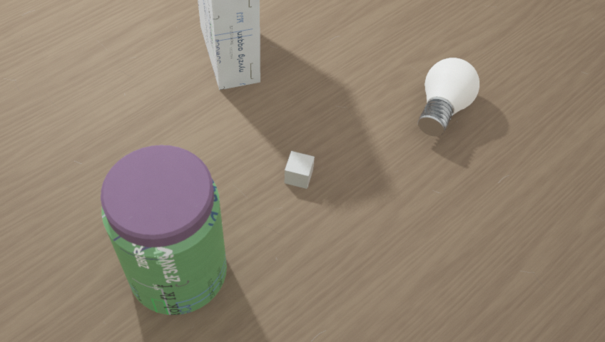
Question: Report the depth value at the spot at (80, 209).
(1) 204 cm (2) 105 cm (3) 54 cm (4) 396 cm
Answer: (3) 54 cm

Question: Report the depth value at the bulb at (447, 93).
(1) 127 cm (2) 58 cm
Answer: (2) 58 cm

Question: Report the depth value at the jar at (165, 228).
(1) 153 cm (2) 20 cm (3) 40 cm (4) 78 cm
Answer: (3) 40 cm

